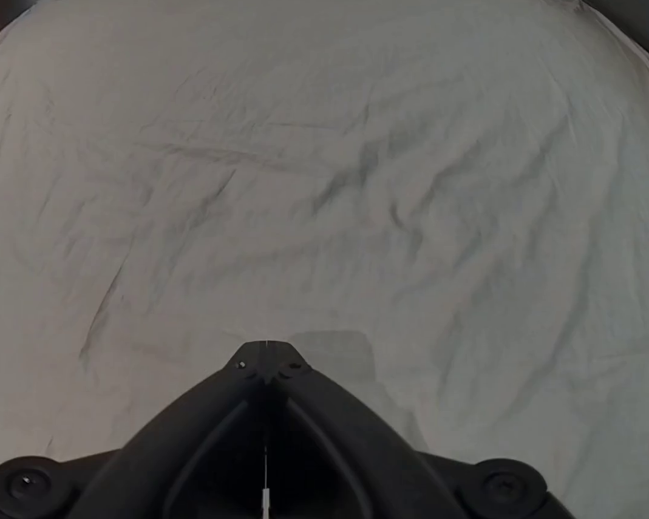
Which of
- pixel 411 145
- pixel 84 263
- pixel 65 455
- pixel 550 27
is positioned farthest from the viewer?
pixel 550 27

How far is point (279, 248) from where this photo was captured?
0.251 m

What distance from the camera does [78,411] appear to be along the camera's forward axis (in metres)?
0.182

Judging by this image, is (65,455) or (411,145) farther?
(411,145)

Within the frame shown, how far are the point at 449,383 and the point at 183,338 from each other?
0.174 meters

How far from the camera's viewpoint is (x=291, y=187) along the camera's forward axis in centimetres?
27.9

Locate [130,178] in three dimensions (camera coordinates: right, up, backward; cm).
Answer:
(-18.1, 7.2, -28.1)

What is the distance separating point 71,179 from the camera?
10.97 inches

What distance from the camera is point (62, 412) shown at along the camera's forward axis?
0.179m

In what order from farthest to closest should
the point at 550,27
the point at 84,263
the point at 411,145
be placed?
the point at 550,27 > the point at 411,145 > the point at 84,263

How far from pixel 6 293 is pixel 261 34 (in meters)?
0.466

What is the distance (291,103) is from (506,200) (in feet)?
0.764

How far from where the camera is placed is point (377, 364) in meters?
0.213

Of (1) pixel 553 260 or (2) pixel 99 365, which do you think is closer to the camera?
(2) pixel 99 365

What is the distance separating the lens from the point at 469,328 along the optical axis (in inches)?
8.84

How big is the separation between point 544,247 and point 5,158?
602 millimetres

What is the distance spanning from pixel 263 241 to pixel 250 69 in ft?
0.834

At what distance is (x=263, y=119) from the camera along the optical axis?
1.059ft

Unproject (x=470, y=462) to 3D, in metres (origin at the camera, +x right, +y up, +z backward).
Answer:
(0.093, -0.126, -0.183)

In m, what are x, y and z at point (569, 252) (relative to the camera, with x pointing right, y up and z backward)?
(0.210, -0.003, -0.254)

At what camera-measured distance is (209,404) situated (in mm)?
79

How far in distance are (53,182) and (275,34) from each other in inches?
14.34
